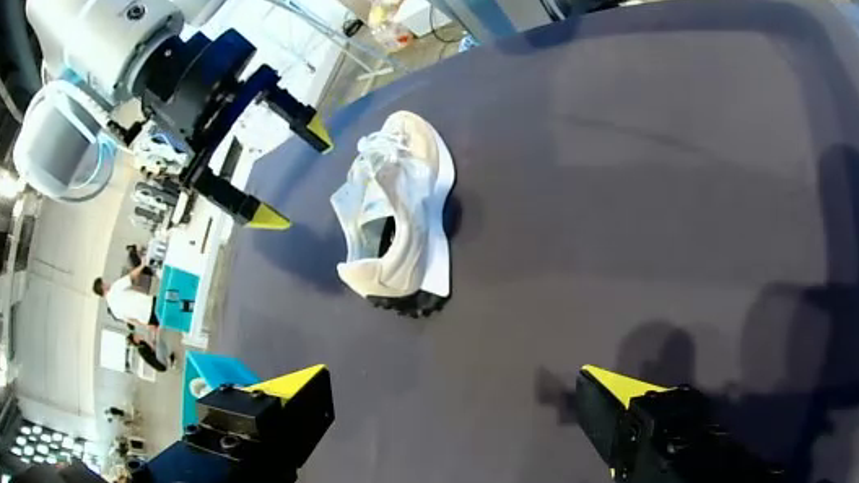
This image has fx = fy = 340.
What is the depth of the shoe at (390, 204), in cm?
41.2
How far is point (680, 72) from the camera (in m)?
0.303
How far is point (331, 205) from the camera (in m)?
0.614
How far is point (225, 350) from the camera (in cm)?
76.0
